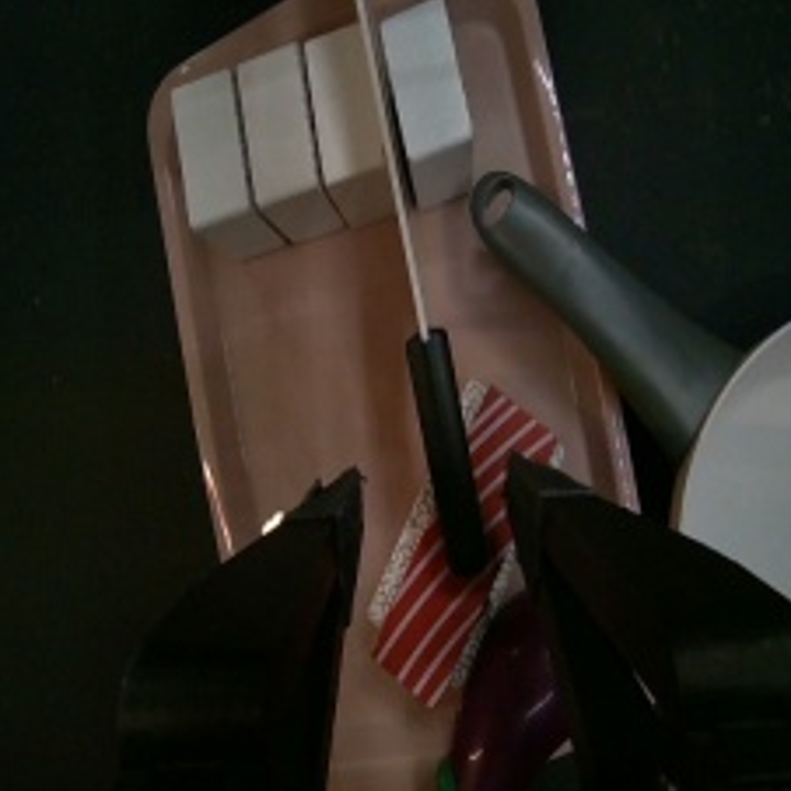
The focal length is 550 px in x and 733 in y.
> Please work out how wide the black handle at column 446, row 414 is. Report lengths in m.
0.011 meters
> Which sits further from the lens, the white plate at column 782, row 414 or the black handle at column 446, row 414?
the white plate
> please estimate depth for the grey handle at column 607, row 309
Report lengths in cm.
16.8 centimeters
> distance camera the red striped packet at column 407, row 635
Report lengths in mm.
171 millimeters
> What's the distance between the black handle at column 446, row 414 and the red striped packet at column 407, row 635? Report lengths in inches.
2.2 inches
